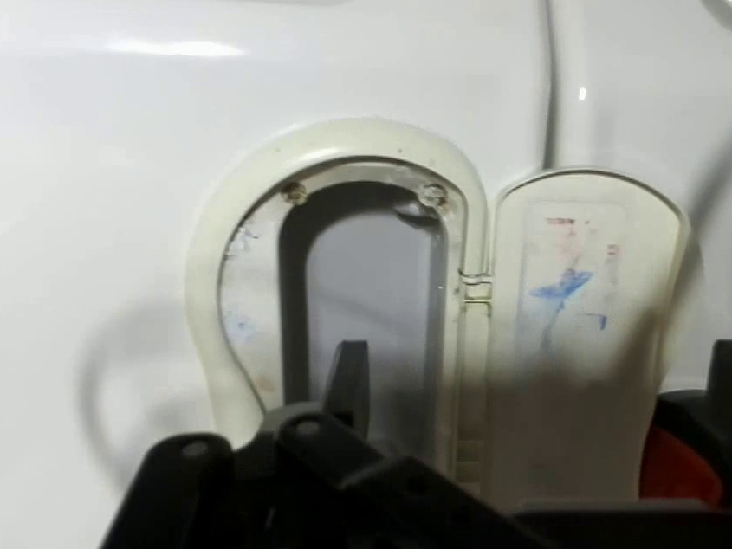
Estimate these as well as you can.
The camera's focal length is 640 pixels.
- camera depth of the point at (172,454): 0.109 m
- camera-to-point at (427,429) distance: 0.337 m
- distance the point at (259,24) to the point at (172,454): 0.209 m
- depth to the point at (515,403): 0.322 m
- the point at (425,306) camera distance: 0.333 m
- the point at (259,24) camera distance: 0.269 m
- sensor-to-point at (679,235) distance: 0.304 m
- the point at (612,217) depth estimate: 0.302 m
